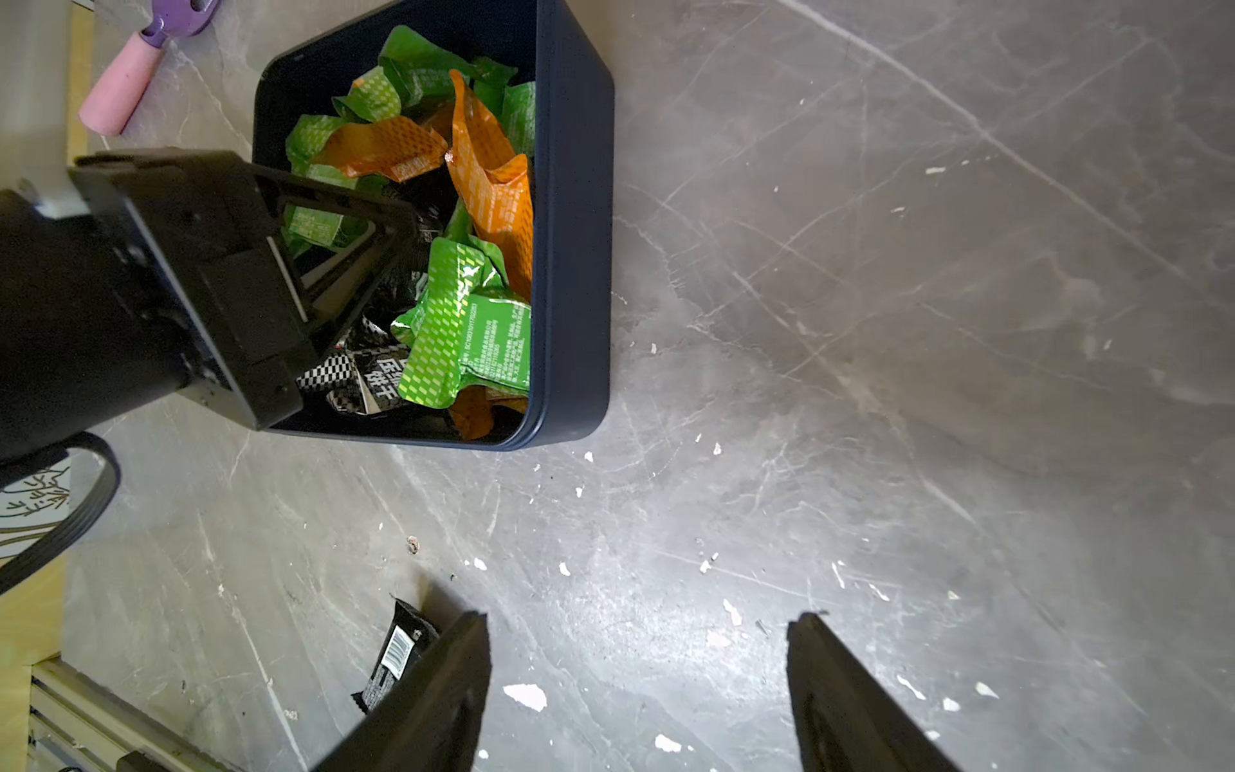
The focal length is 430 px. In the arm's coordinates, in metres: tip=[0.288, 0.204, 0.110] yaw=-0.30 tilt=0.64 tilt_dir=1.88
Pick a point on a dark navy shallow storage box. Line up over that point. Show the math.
Dark navy shallow storage box: pixel (576, 119)
Spot straight below the gripper: (722, 523)
Error right in the image ≈ -0.052 m
Error up in the image ≈ 0.160 m
Image right, in the arm's axes = (cos(yaw), sin(yaw)) = (cos(-0.30), sin(-0.30)) = (0.955, -0.296)
Image up, in the arm's axes = (-sin(yaw), cos(yaw)) = (0.296, 0.955)
Move = error right × image right + error up × image up = -0.052 × (0.955, -0.296) + 0.160 × (0.296, 0.955) = (-0.002, 0.168) m
Goal = tip + move = (0.288, 0.204) + (-0.002, 0.168) = (0.286, 0.372) m
Length of the move = √((-0.002)² + 0.168²) = 0.168 m
Already lined up (within 0.02 m)? 0.168 ≥ 0.02, so no
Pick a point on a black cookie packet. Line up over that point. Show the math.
Black cookie packet: pixel (413, 634)
Spot straight below the gripper: (722, 523)
Error right in the image ≈ -0.162 m
Error up in the image ≈ -0.067 m
Image right, in the arm's axes = (cos(yaw), sin(yaw)) = (cos(-0.30), sin(-0.30)) = (0.955, -0.296)
Image up, in the arm's axes = (-sin(yaw), cos(yaw)) = (0.296, 0.955)
Move = error right × image right + error up × image up = -0.162 × (0.955, -0.296) + (-0.067) × (0.296, 0.955) = (-0.175, -0.016) m
Goal = tip + move = (0.288, 0.204) + (-0.175, -0.016) = (0.113, 0.188) m
Length of the move = √((-0.175)² + (-0.016)²) = 0.176 m
Already lined up (within 0.02 m)? 0.176 ≥ 0.02, so no
